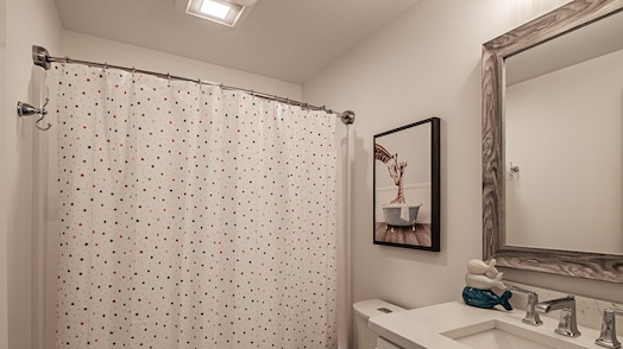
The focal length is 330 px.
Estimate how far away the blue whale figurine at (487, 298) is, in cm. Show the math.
Opposite edges: (461, 294), (510, 299)
Actual size ≈ 18.8 cm
Size in the image = √((510 - 461)² + (299 - 294)²) = 49 px
Depth = focal length · actual size / size in the image = 330 · 18.8 / 49 = 126.6 cm
